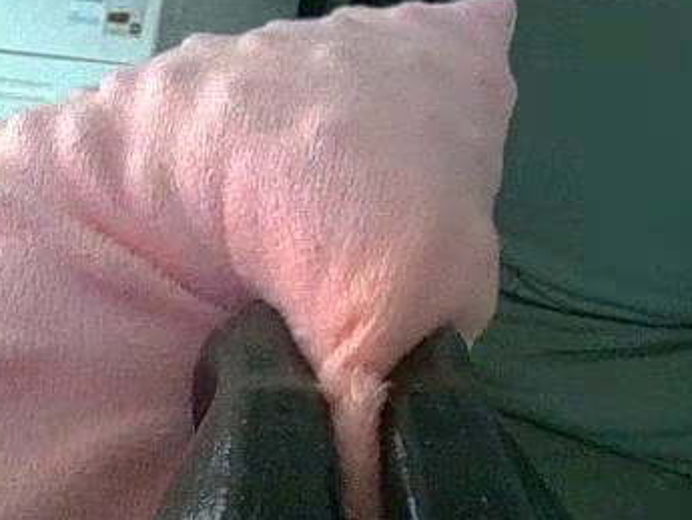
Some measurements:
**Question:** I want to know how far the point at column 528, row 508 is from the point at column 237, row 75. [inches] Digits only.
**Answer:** 3.1

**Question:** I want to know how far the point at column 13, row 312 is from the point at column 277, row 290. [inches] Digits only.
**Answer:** 1.4

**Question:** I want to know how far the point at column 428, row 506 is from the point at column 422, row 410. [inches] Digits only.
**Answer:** 0.4

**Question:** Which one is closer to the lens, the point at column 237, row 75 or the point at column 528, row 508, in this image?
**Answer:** point at column 528, row 508

